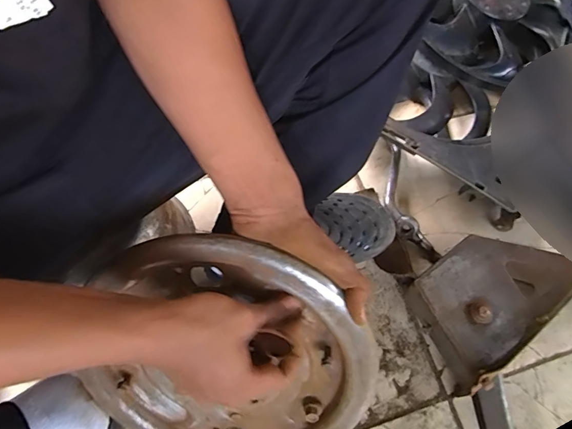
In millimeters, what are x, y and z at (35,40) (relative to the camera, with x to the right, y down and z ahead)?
(-143, -101, 233)

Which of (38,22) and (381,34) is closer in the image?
(38,22)

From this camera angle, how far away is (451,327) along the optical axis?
47.1 cm

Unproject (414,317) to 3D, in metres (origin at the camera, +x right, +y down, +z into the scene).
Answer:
(0.179, 0.142, 0.549)

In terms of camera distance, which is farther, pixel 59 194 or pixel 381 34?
pixel 381 34

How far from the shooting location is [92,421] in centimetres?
43.5

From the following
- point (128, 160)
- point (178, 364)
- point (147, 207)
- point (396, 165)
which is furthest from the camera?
point (396, 165)

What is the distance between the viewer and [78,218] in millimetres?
325

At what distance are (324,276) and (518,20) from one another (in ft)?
2.034

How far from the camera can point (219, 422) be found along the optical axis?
0.460 meters

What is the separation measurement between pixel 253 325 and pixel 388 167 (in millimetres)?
402

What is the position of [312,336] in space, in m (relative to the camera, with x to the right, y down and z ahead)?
(0.026, 0.117, 0.387)

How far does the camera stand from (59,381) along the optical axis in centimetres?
43.4

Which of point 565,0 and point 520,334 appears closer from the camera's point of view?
point 520,334

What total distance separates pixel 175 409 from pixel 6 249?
0.889ft

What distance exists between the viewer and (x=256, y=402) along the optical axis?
0.435 metres

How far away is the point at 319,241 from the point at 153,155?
0.162m

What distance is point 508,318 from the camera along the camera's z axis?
0.469 meters

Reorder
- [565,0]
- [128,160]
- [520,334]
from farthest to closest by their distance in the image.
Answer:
1. [565,0]
2. [520,334]
3. [128,160]

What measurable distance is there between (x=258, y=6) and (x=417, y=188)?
0.403 meters

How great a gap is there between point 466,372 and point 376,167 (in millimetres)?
322

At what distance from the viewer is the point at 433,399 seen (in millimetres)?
504

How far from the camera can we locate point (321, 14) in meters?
0.327
